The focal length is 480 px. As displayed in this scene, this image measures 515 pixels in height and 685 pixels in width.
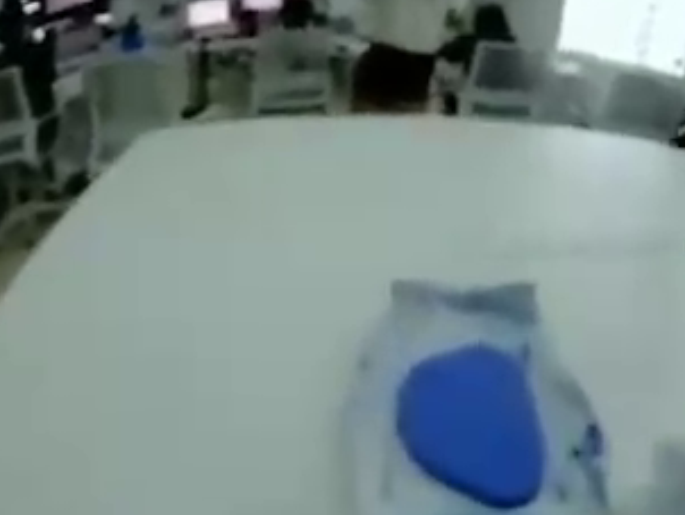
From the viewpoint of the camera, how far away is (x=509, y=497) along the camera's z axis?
184 mm

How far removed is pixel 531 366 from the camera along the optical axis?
0.268m

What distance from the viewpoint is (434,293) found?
1.035 feet

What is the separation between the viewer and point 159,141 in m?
0.824

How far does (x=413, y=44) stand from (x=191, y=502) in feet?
8.628

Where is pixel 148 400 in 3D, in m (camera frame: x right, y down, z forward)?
(-0.117, 0.076, 0.259)

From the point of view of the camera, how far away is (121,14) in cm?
327.6

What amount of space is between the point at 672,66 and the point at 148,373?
3681 mm

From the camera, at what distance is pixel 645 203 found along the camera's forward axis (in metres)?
0.570

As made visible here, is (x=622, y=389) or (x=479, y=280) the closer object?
(x=622, y=389)

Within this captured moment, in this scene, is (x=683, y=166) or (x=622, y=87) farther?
(x=622, y=87)

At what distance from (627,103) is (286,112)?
77.11 inches

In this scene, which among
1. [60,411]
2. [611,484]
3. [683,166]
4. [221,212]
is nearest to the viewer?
[611,484]

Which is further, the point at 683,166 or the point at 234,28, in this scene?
the point at 234,28

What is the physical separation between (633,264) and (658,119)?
7.584 ft

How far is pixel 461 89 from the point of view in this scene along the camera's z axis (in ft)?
8.397

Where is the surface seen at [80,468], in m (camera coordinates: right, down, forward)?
(-0.148, 0.099, 0.213)

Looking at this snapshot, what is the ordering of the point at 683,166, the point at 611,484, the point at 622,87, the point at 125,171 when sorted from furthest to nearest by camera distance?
the point at 622,87
the point at 683,166
the point at 125,171
the point at 611,484

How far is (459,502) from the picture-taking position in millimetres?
188

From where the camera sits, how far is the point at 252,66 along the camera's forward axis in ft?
9.270

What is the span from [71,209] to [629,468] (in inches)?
25.07

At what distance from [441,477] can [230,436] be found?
0.111 metres

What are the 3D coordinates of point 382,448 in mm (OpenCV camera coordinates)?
(17, 90, 217)
